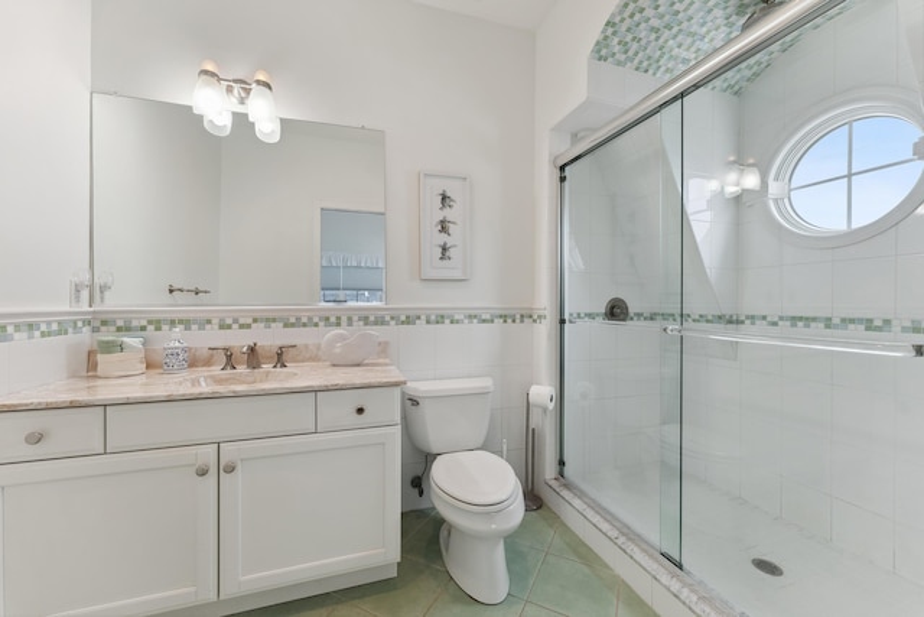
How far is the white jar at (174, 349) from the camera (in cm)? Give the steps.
Edges: (177, 327), (175, 372)
Actual size ~ 18.8 cm
Apparent size = sqrt((177 - 175)**2 + (372 - 327)**2) = 45 px
Focal length ~ 380 px
Depth = focal length * actual size / apparent size = 380 * 18.8 / 45 = 158.8 cm
